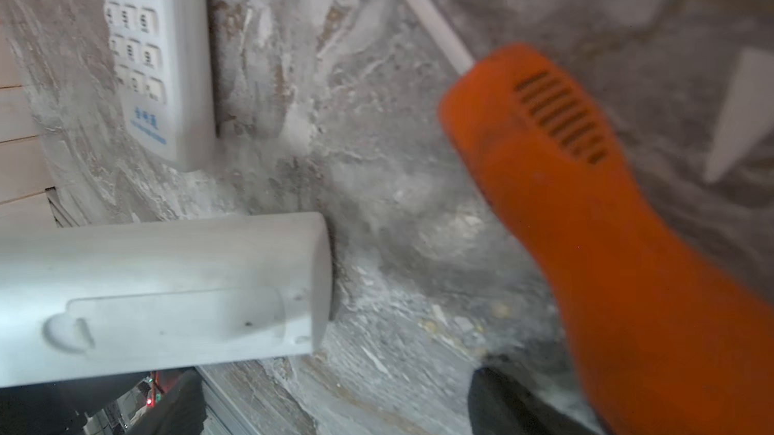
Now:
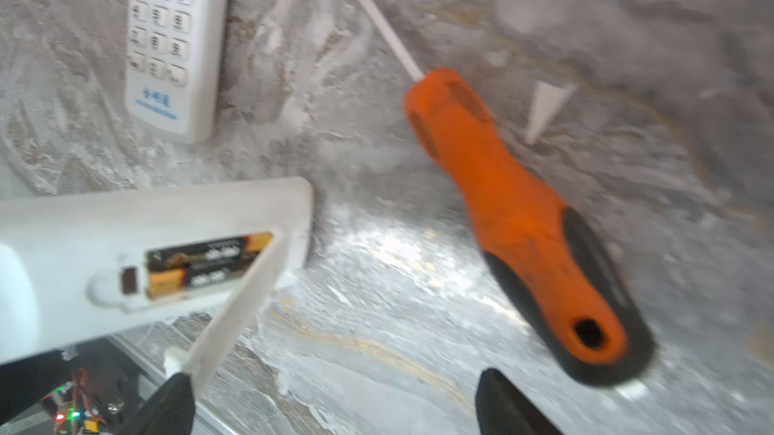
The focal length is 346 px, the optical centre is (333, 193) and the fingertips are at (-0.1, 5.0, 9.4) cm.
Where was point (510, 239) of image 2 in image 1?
[650, 422]
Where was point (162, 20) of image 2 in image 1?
[131, 23]
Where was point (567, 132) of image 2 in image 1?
out of view
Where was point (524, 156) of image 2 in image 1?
[695, 205]
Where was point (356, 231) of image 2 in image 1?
[391, 287]
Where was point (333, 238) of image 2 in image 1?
[362, 291]
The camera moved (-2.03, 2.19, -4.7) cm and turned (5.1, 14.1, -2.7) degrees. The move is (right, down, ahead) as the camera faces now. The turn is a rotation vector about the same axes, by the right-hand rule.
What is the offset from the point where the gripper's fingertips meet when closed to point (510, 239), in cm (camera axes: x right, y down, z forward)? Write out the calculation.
Match in image 1: (650, 422)
Lens distortion: small
Without the rotation = (650, 422) rotated by (-5.1, -14.1, 2.7) degrees = (523, 437)
Parallax in y = 437 - 239 = 198 px
Pixels from centre = 437 - 193 = 244 px
Depth = (focal length × move down - pixels from centre × move ahead) / parallax = (346 × 2.19 - 244 × (-4.7)) / 198 = (757.74 - (-1146.8)) / 198 = 1904.54 / 198 = 9.6 cm
Right of the camera = (x - centre x) × depth / focal length = (510 - 333) × 9.6 / 346 = 4.9 cm
Down from the camera = (y - centre y) × depth / focal length = (239 - 193) × 9.6 / 346 = 1.3 cm
Offset = (right, down, depth) - fingertips = (4.9, 1.3, 9.6) - (-0.1, 5.0, 9.4) = (5.0, -3.7, 0.2) cm
Between the fingers? no
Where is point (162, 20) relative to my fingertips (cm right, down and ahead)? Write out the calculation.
Match in image 1: (131, 23)
Lens distortion: small
Without the rotation = (131, 23) rotated by (-5.1, -14.1, 2.7) degrees = (18, 18)
Parallax in x = 18 - 162 = -144 px
Pixels from centre = 18 - 333 = -315 px
Depth = (focal length × move right - pixels from centre × move ahead) / parallax = (346 × (-2.03) - (-315) × (-4.7)) / (-144) = (-702.38 - 1480.5) / (-144) = -2182.88 / (-144) = 15.2 cm
Right of the camera ≈ -7.4 cm
Down from the camera ≈ -7.1 cm
Offset = (right, down, depth) - fingertips = (-7.4, -7.1, 15.2) - (-0.1, 5.0, 9.4) = (-7.3, -12.1, 5.8) cm
Between the fingers? no
